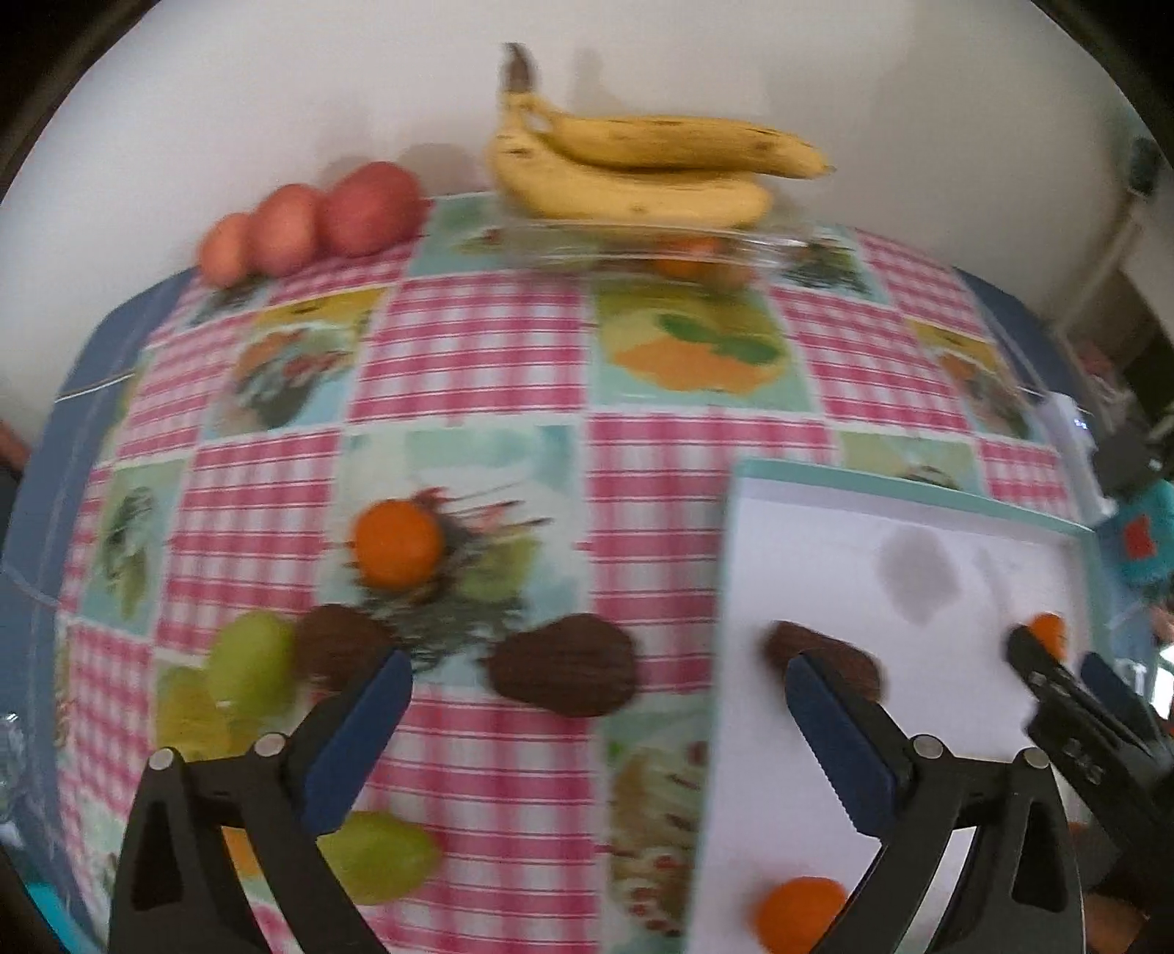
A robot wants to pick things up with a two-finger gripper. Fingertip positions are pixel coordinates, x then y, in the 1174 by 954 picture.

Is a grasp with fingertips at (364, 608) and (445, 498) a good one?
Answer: Yes

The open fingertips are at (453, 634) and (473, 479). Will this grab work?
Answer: No

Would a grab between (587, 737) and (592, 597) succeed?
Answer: Yes

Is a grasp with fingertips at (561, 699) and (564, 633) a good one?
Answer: No

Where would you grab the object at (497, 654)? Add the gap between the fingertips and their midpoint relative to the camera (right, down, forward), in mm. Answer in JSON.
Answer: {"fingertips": [[563, 591], [563, 742]], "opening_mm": 56, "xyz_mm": [-11, 54, 157]}

